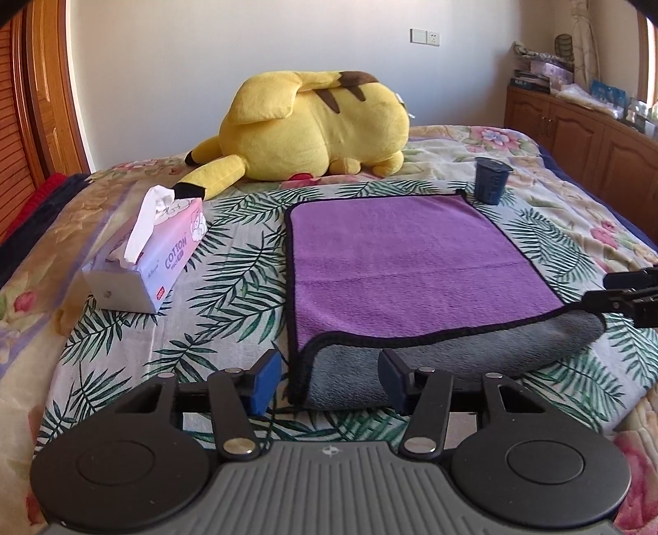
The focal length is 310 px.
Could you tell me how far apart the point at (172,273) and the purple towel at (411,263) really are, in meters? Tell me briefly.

Between the point at (172,273) and the purple towel at (411,263), the distance is 0.247 meters.

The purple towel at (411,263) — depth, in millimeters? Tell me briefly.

Seen from the camera, the purple towel at (411,263) lies at a depth of 309 millimeters.

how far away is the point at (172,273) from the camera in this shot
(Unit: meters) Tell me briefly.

The estimated depth of the point at (172,273) from the camera is 0.285 meters.

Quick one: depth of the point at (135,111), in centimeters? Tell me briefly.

From the lens, the point at (135,111) is about 115.1 centimeters away.

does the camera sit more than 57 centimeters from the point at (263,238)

nope

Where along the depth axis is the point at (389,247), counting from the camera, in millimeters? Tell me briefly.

The camera sees the point at (389,247) at a depth of 331 millimeters.

